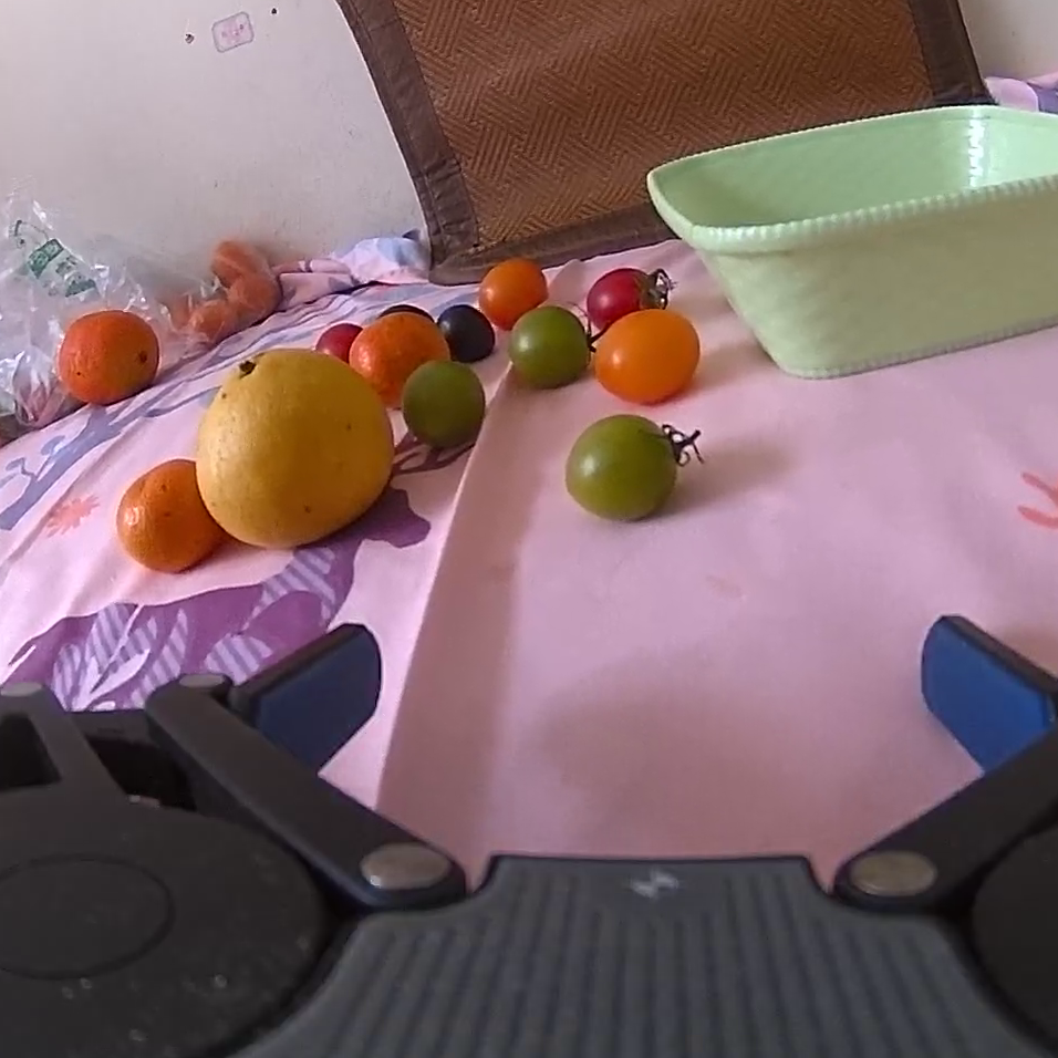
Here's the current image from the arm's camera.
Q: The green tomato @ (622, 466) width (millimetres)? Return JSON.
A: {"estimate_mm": 28}
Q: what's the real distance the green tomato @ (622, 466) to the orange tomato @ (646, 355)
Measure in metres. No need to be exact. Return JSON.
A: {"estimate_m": 0.06}
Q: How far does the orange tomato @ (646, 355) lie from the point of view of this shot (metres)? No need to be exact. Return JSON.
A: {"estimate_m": 0.26}
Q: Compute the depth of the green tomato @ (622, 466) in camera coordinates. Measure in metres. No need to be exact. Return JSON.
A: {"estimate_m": 0.20}
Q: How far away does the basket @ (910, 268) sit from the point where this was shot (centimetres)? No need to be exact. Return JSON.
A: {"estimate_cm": 22}
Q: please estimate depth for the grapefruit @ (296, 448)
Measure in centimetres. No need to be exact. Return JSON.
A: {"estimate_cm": 22}
